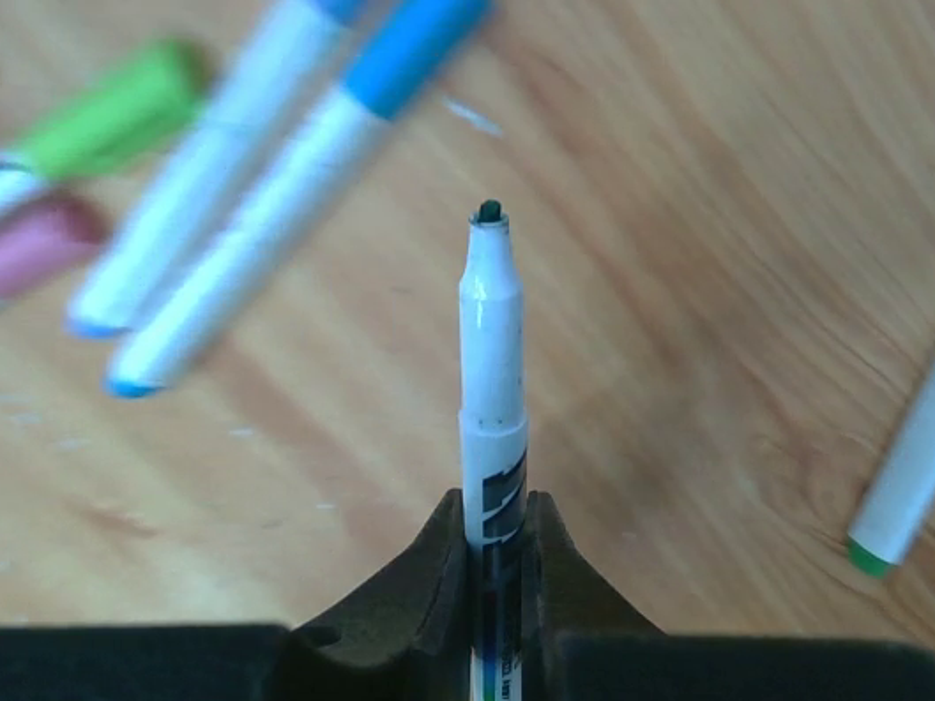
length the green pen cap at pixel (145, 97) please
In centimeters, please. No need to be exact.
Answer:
4 centimeters.
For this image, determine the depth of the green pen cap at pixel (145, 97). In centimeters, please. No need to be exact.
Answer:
14 centimeters.
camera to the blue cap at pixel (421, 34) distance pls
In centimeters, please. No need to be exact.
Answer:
13 centimeters.
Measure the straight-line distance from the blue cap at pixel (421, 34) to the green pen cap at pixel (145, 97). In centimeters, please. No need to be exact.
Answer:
6 centimeters.
